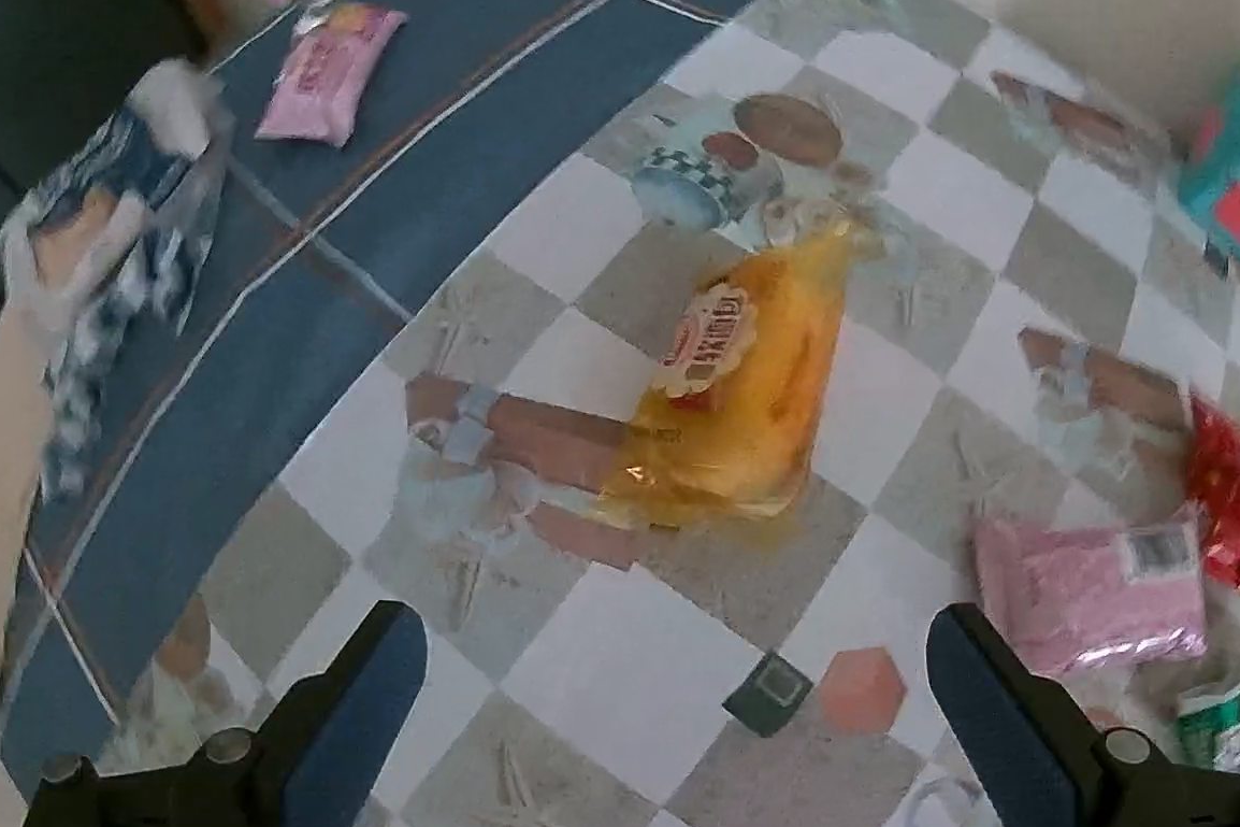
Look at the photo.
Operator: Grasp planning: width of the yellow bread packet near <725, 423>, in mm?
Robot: about 48 mm
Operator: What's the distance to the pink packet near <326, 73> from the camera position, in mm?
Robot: about 254 mm
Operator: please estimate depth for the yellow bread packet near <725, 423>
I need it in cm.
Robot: about 18.1 cm
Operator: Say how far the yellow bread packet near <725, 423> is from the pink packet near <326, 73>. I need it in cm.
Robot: about 25.9 cm
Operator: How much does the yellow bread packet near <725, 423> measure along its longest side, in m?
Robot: about 0.099 m
